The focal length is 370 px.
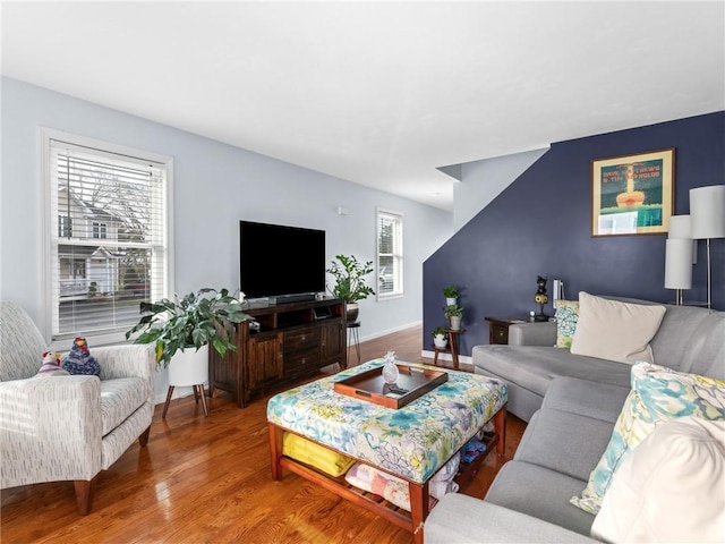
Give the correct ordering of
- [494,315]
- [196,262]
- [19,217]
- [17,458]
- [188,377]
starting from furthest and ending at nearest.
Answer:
1. [494,315]
2. [196,262]
3. [188,377]
4. [19,217]
5. [17,458]

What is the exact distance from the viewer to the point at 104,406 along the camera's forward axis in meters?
1.91

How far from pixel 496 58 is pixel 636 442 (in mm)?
2058

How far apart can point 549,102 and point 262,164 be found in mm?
2810

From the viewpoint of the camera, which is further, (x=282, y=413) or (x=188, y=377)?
(x=188, y=377)

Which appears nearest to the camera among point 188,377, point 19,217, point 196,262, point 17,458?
point 17,458

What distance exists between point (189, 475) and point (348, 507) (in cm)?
95

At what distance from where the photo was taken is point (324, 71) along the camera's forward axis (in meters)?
2.30

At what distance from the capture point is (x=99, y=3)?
170cm

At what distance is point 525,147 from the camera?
12.6 feet

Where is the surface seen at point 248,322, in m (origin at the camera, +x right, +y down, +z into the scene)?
(-0.97, 0.43, 3.17)

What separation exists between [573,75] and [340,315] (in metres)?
3.02

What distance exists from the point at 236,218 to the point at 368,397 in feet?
8.53

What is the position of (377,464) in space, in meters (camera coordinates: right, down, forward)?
(0.06, 0.79, 1.54)

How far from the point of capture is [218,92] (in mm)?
2559

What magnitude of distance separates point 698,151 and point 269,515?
4.07m

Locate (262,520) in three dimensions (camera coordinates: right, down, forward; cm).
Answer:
(-46, 115, 172)

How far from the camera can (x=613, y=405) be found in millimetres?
1485

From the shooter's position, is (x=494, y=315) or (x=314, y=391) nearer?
(x=314, y=391)

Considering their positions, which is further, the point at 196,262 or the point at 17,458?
the point at 196,262

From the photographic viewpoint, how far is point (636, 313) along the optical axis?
103 inches

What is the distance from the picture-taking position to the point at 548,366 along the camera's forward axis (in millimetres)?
2525

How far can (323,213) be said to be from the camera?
4891 millimetres
